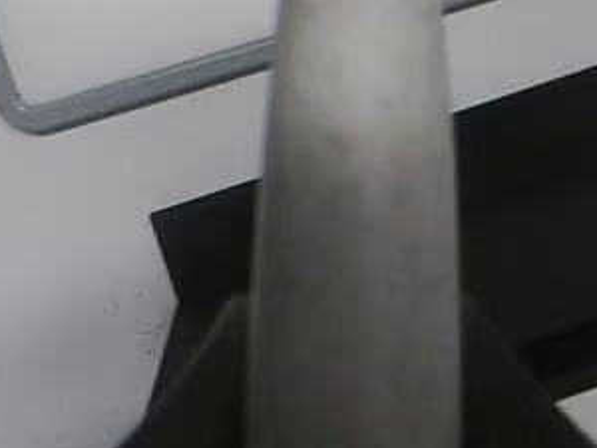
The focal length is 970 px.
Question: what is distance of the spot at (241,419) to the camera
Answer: 3.8 inches

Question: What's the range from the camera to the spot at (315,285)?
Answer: 3.4 inches

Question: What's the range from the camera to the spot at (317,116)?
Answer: 3.4 inches

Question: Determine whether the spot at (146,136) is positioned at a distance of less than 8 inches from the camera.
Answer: No

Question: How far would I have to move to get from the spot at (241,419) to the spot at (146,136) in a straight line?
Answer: 9.2 inches

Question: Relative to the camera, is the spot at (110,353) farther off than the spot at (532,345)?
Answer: Yes

